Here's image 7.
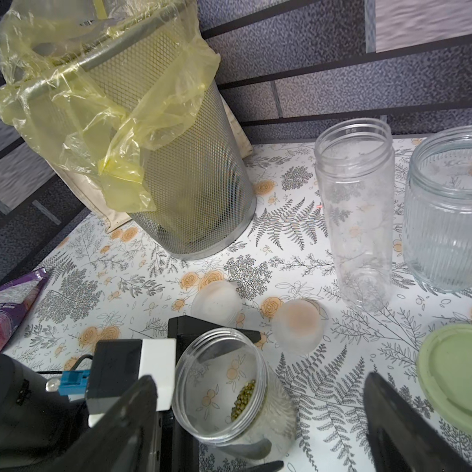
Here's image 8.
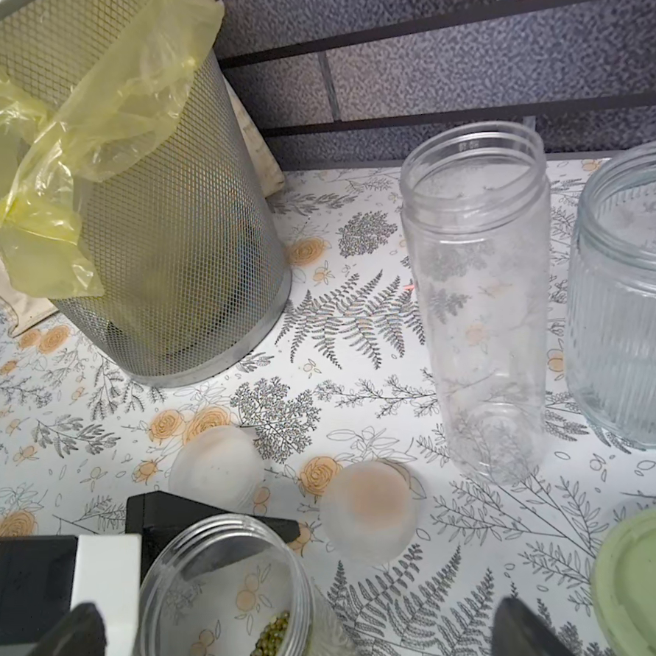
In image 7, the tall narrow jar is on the right.
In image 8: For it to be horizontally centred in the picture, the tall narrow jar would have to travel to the left.
